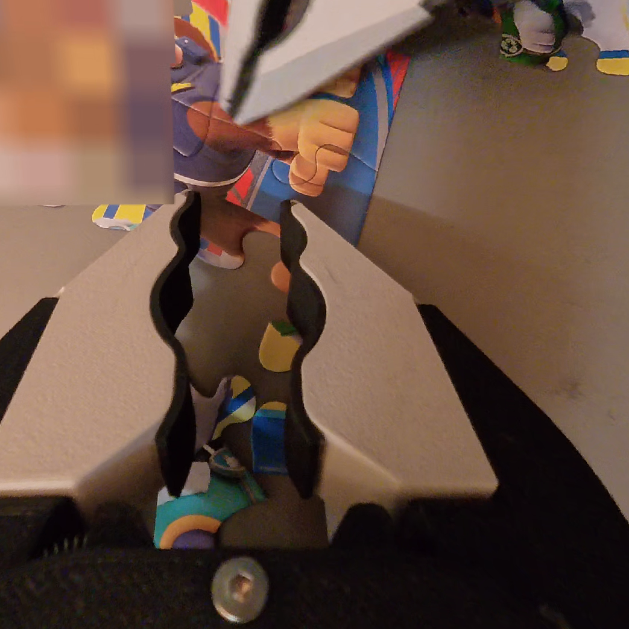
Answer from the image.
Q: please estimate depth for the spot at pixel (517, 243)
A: 17.1 cm
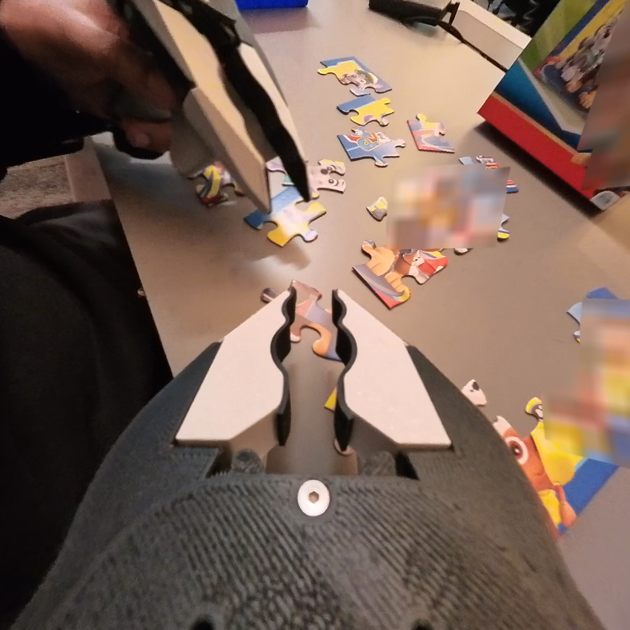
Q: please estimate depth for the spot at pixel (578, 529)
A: 15.0 cm
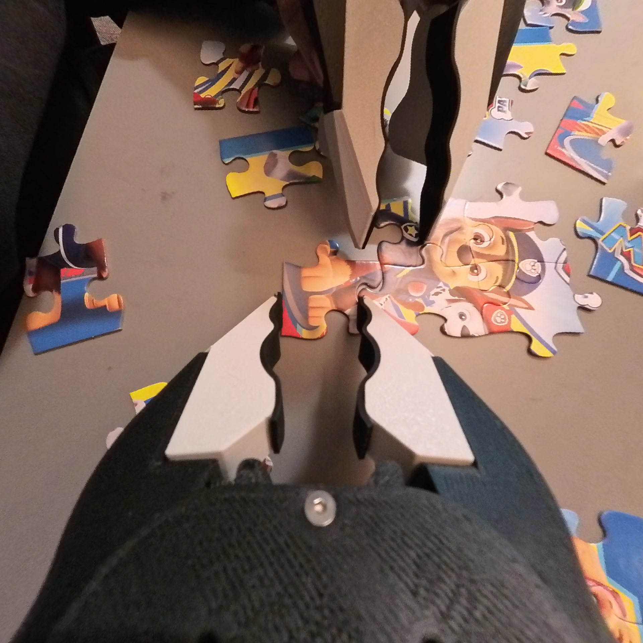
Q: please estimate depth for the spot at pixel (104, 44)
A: 20.1 cm
